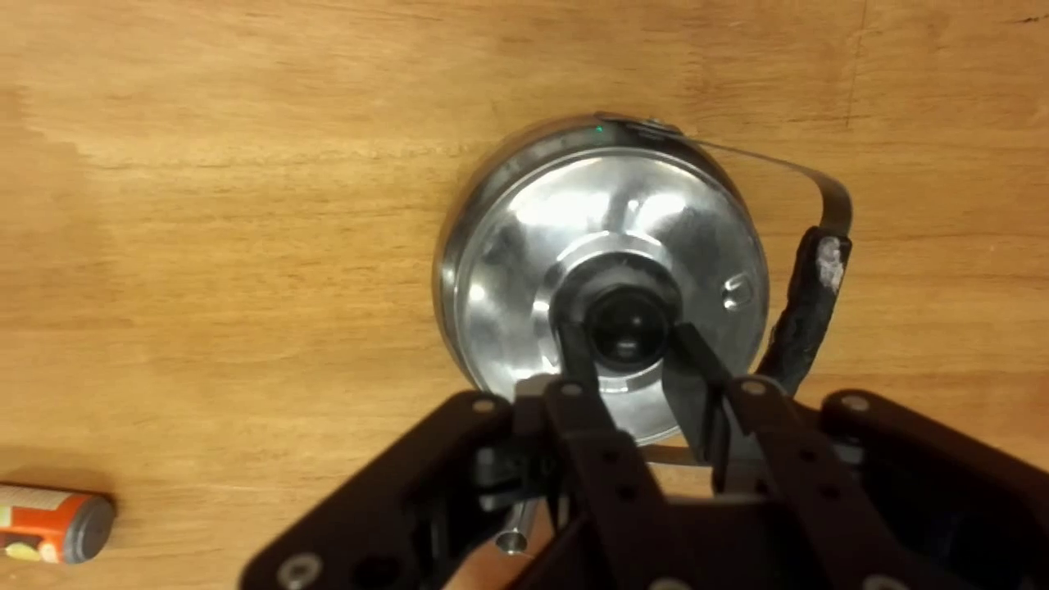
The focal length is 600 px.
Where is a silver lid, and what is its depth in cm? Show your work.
Pixel: (592, 191)
Opposite edges: (435, 269), (756, 234)
Span in pixels = √((756 − 435)² + (269 − 234)²) = 323 px
Actual span ≈ 9.6 cm
Depth = focal length × actual span / span in pixels = 600 × 9.6 / 323 = 17.8 cm
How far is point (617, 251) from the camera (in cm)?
17.0
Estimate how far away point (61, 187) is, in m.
0.24
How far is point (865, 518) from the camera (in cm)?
8.1
